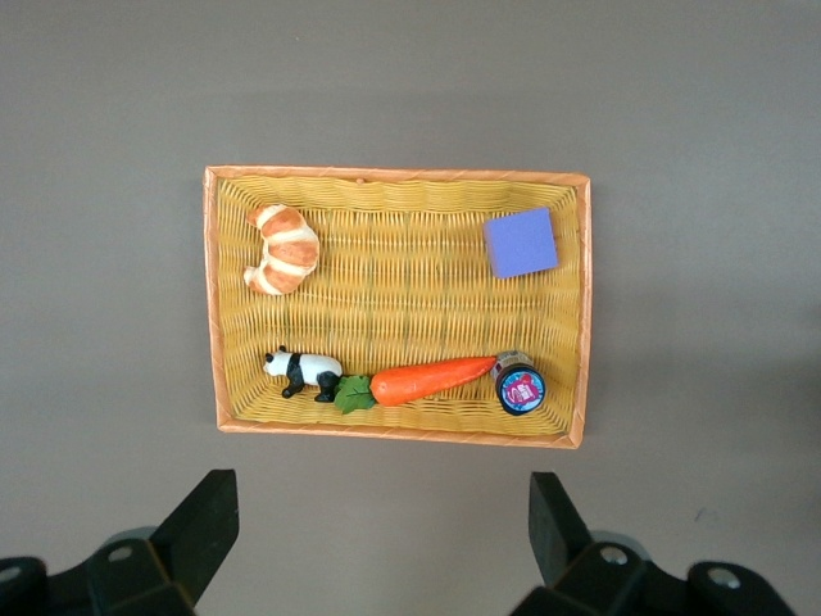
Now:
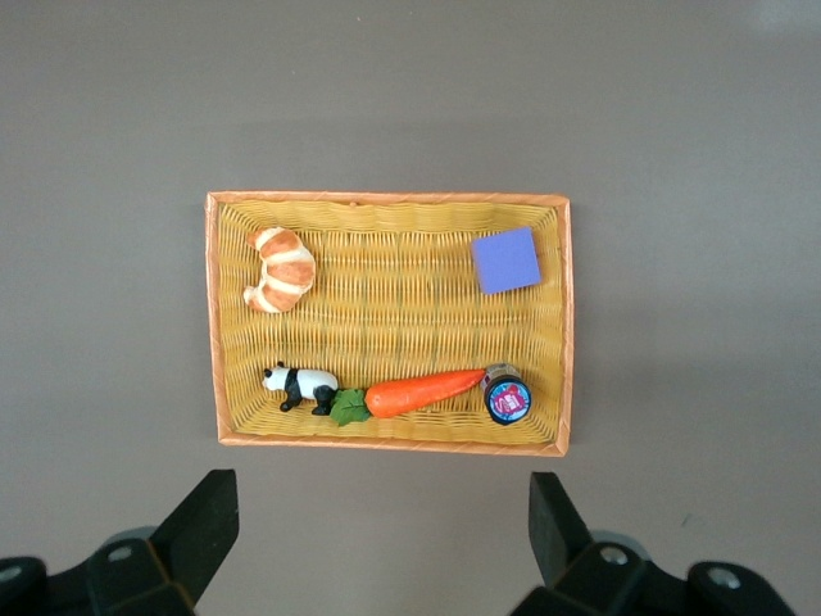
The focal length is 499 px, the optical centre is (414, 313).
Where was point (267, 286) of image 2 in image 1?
[268, 267]
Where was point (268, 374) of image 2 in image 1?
[270, 358]
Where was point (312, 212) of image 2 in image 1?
[316, 189]
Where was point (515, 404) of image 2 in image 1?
[528, 394]
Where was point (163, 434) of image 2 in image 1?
[161, 419]
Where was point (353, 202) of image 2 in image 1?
[360, 178]
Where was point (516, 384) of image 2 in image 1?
[529, 373]
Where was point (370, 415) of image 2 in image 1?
[375, 402]
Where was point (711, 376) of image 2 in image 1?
[731, 367]
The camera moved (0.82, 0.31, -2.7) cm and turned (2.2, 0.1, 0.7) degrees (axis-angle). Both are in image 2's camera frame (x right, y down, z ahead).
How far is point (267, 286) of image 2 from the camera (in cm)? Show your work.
Same point in image 1: (268, 267)
Lens distortion: small
Corrected for the turn = (268, 267) rotated by (-2.2, -0.1, -0.7) degrees = (267, 288)
Parallax in y = 288 - 286 = 2 px, too small to triangulate
Depth ~ 56.2 cm
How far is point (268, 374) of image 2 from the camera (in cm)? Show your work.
Same point in image 1: (270, 358)
Lens distortion: small
Corrected for the turn = (270, 358) rotated by (-2.2, -0.1, -0.7) degrees = (269, 379)
Parallax in y = 379 - 374 = 5 px, too small to triangulate
Depth ~ 59.0 cm
